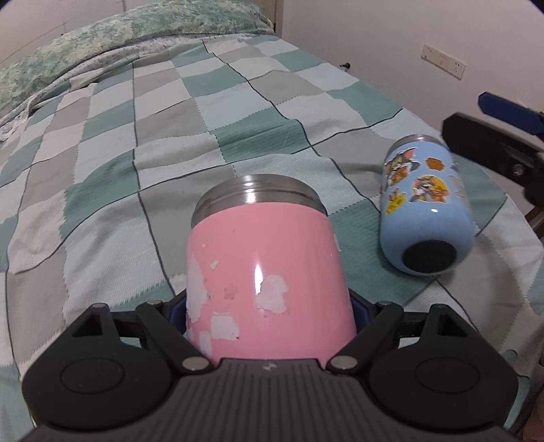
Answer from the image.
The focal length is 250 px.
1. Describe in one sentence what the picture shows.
A pink cylindrical container with a metallic rim sits at a black gripper on a checked cloth, with a light blue container with orange cartoon designs lying nearby.
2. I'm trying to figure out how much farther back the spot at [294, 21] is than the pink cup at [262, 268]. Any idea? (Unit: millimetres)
about 1461 mm
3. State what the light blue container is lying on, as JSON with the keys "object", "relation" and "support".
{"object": "light blue container", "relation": "on", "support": "checked cloth"}
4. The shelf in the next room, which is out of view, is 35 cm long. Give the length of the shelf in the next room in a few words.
35 cm
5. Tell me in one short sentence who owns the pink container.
I can't tell from the photo who owns it.
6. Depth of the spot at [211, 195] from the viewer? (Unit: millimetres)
about 116 mm
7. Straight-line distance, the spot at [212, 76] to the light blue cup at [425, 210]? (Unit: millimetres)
about 430 mm
